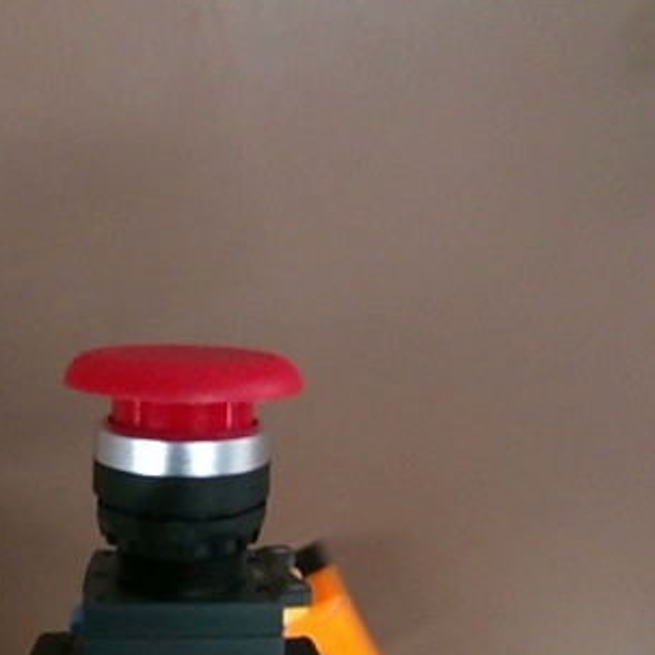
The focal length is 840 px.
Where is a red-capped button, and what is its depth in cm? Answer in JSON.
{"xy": [169, 390], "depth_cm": 13.2}
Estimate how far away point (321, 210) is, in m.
0.47
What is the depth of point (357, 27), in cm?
43.4
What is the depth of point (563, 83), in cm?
45.3
